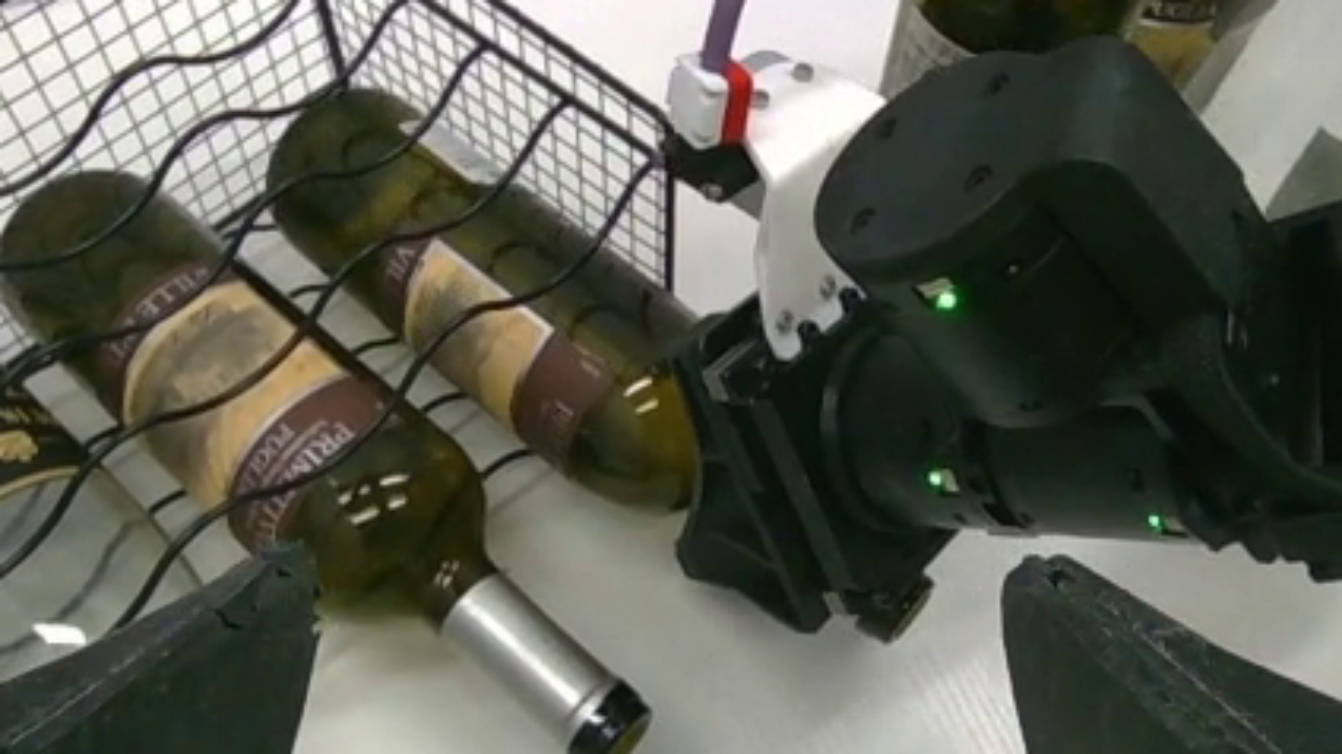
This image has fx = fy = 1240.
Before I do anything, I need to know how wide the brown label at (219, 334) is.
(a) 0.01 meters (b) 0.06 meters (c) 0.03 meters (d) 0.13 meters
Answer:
b
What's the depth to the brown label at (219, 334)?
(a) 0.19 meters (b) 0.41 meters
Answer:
b
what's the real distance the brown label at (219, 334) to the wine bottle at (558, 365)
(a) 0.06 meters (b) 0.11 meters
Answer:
b
